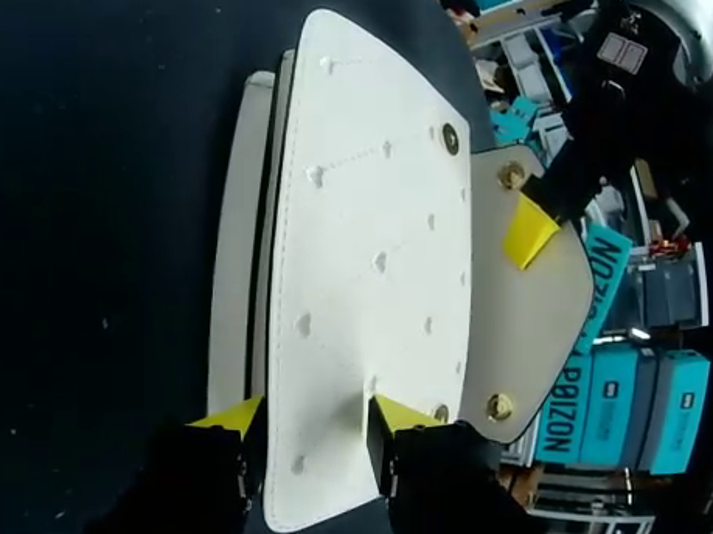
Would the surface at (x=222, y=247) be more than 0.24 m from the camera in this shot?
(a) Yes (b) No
b
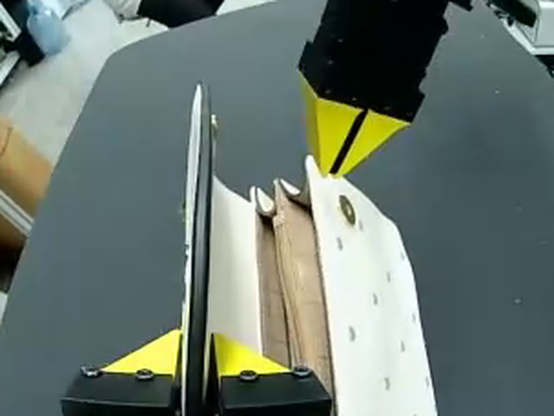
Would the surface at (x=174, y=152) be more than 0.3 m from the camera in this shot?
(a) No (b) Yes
b
